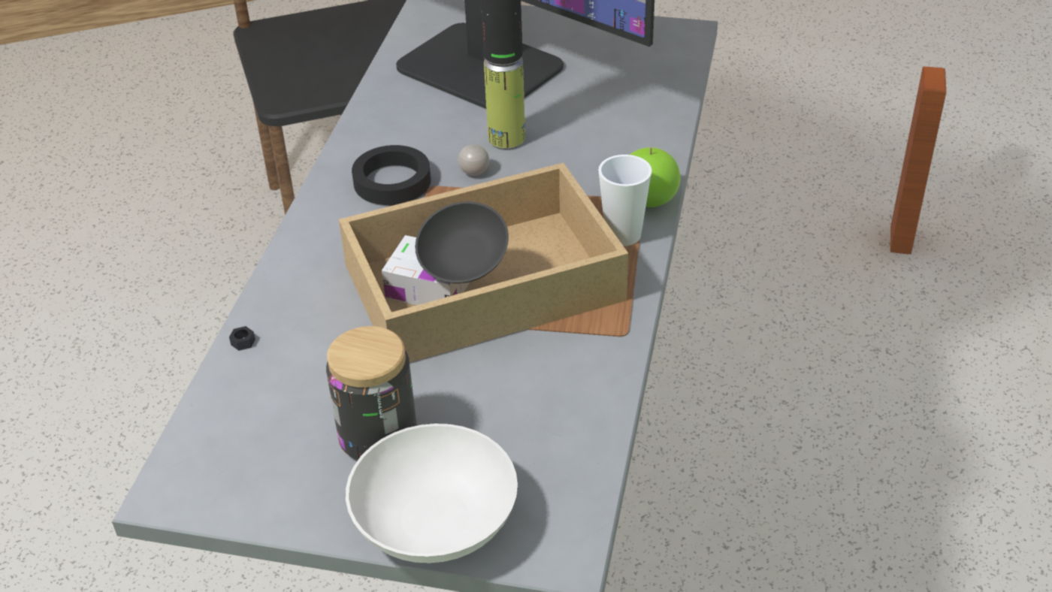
Q: Could you estimate how far the can seen at column 505, row 104 is from the camera? Roughly is fine.
A: 1.8 m
Q: Which one is closer up, the spot at pixel column 259, row 577 or the spot at pixel column 382, row 439?
A: The spot at pixel column 382, row 439
Q: Give me the direct distance from the bowl seen at column 431, row 492 to the ball seen at column 473, row 160. Roughly is fine.
A: 0.6 m
Q: Which is at less depth: the spot at pixel column 830, row 29 or the cup seen at column 624, row 195?
A: The cup seen at column 624, row 195
Q: In this picture, how far from the camera is the ball seen at column 473, row 160? Roughly is fine.
A: 1.8 m
Q: How far is the bowl seen at column 431, row 492 from where the picture was taken? Roughly is fine.
A: 1.4 m
Q: Estimate depth: the spot at pixel column 324, row 347. Roughly is fine.
A: 1.6 m
Q: Please give distance of the cup seen at column 624, row 195 from the can seen at column 505, row 104. Roughly is fine.
A: 0.3 m
